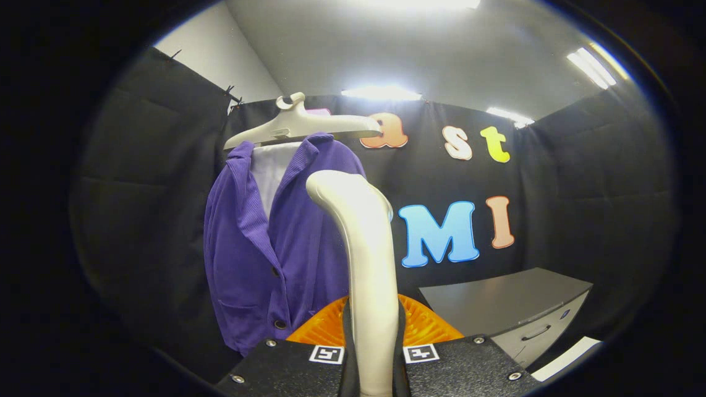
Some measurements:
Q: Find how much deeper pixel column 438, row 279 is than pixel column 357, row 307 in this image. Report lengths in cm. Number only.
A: 64.9
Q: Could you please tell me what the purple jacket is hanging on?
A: The purple jacket is hanging on a cream hanger.
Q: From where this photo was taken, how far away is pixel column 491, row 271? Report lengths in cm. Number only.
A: 75.0
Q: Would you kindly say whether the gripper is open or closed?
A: The gripper appears to be closed around a cream object.
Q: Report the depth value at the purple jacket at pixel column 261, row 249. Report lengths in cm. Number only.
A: 29.1
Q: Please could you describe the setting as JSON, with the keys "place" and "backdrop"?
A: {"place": "indoor room", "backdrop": "black fabric with colourful letters"}
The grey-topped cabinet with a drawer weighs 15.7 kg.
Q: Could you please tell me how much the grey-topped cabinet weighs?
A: The grey-topped cabinet weighs 15.7 kg.
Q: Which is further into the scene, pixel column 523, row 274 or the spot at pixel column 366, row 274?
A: pixel column 523, row 274
